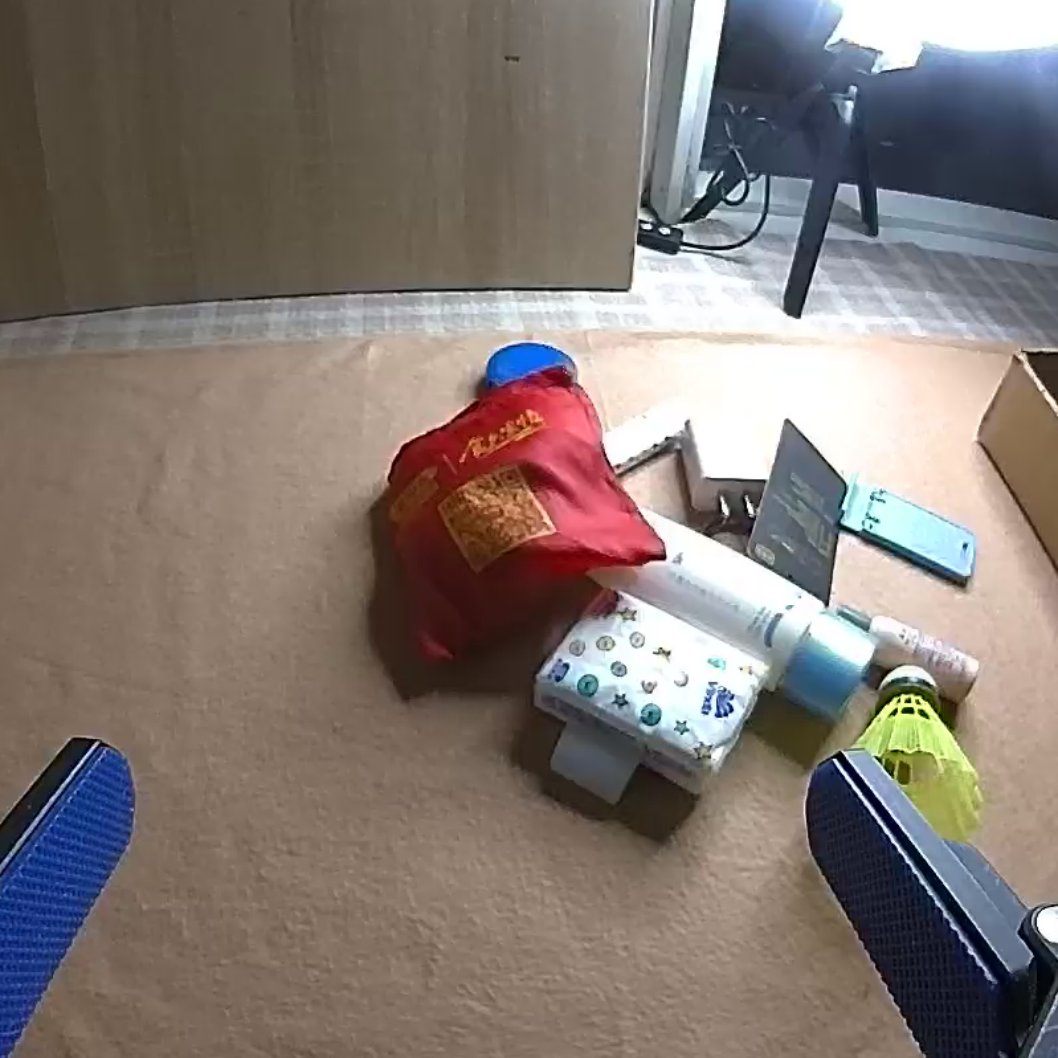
| proximity winner the red bag vs the shuttlecock | the shuttlecock |
| the red bag_width | 9.2cm |
| the red bag at 507,503 / the shuttlecock at 905,730 distance | 17.2cm |
